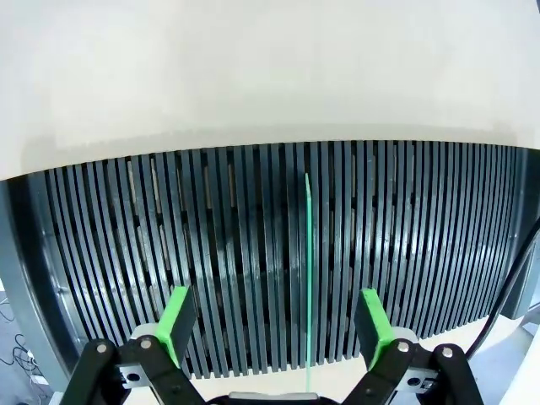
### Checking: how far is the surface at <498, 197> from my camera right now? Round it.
roughly 22cm

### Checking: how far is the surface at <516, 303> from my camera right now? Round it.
roughly 23cm

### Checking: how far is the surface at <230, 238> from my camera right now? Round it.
roughly 19cm

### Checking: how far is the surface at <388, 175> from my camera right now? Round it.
roughly 20cm

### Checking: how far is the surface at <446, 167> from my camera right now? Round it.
roughly 20cm

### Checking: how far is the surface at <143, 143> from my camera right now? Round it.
roughly 19cm

